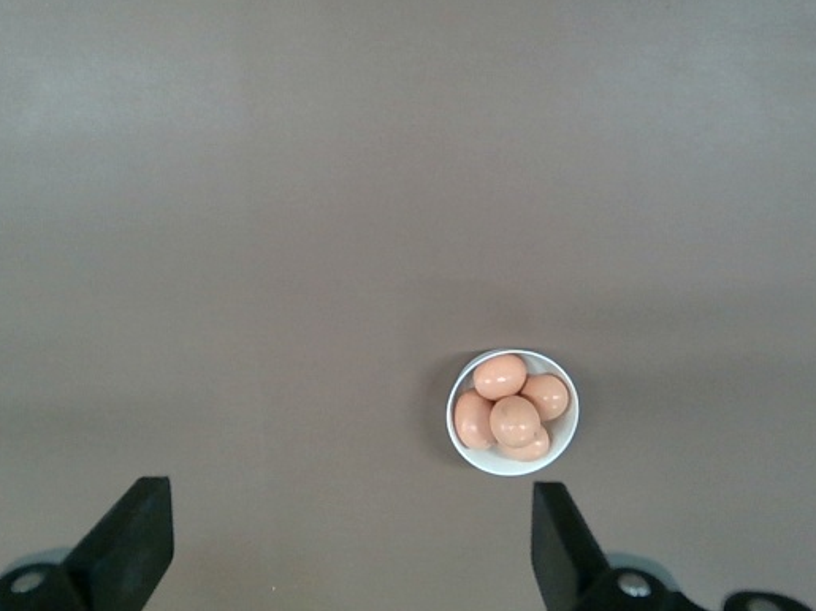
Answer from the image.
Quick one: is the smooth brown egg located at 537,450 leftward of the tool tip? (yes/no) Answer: no
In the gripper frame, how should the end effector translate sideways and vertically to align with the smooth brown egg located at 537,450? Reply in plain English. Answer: You'd move 5 inches right and 6 inches down.
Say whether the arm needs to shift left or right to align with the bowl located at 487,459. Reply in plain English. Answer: I'm going with right.
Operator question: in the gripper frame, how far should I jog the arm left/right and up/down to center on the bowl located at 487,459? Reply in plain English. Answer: Go 4 inches right and 6 inches down.
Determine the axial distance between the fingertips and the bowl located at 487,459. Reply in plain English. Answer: Looks like 14 inches.
